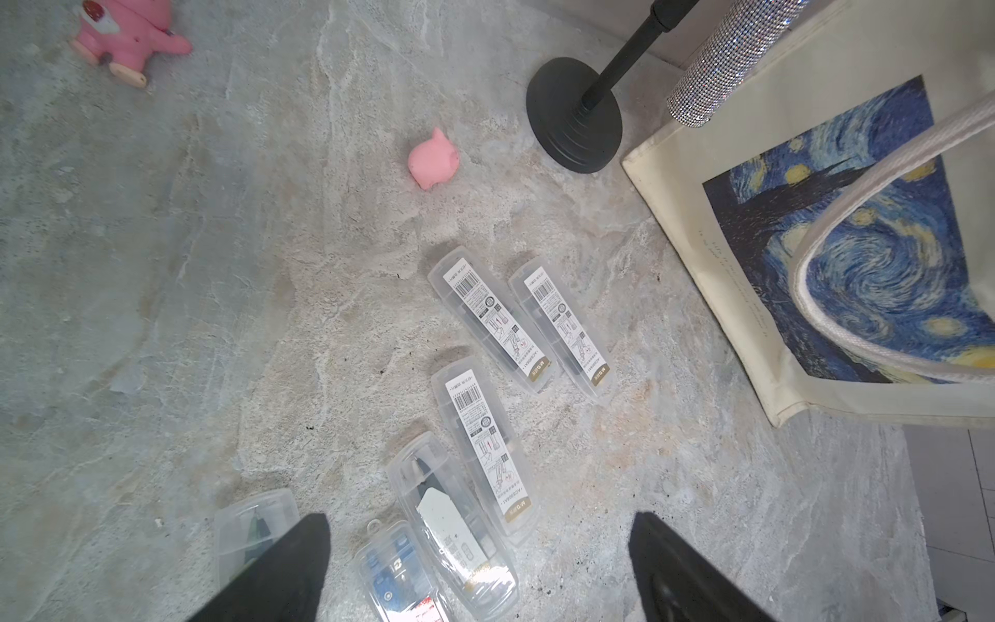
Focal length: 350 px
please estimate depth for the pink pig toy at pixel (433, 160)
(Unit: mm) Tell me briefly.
Close to 275mm.
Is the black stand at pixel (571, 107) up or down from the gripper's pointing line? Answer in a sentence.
Shift up.
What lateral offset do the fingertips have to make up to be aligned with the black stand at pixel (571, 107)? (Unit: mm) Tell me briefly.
About 89mm to the right, I think.
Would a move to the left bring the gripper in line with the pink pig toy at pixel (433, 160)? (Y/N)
Y
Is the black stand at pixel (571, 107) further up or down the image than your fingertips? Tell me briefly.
The black stand at pixel (571, 107) is further up in the image.
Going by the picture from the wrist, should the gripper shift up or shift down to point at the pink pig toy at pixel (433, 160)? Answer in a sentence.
It's up.
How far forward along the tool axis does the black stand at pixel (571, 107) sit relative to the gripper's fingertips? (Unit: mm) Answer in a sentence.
It's 343mm.
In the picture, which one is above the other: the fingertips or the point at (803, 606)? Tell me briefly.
In the picture, the fingertips are above the point at (803, 606).
